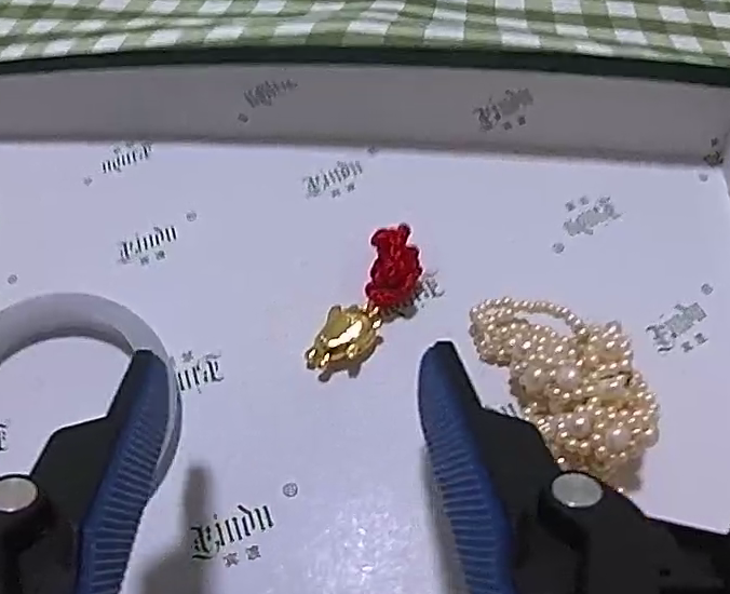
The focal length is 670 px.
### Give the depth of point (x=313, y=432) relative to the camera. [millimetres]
150 millimetres

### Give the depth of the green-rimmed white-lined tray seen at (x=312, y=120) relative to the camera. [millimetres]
202 millimetres

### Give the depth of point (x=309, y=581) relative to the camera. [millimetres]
129 millimetres

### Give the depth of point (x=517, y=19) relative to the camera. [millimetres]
286 millimetres

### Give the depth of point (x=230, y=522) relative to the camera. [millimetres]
138 millimetres

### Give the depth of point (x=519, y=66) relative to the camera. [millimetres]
180 millimetres

